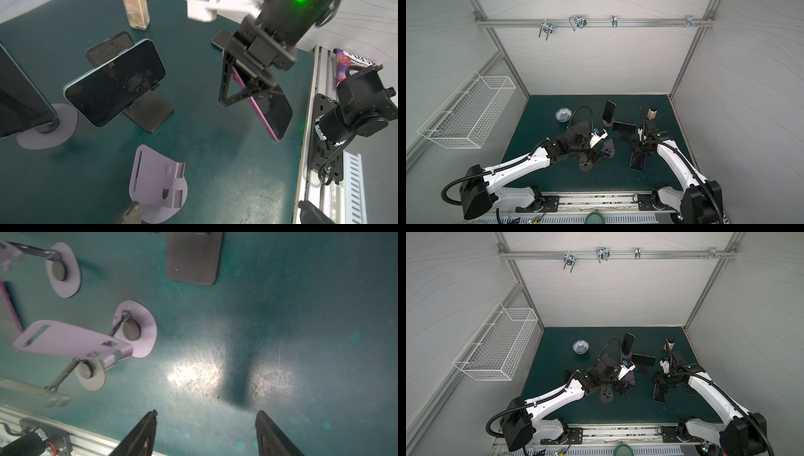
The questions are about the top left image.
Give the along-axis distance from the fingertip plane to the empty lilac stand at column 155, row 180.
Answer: 8.6 centimeters
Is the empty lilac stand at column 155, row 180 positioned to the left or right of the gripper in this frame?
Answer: left
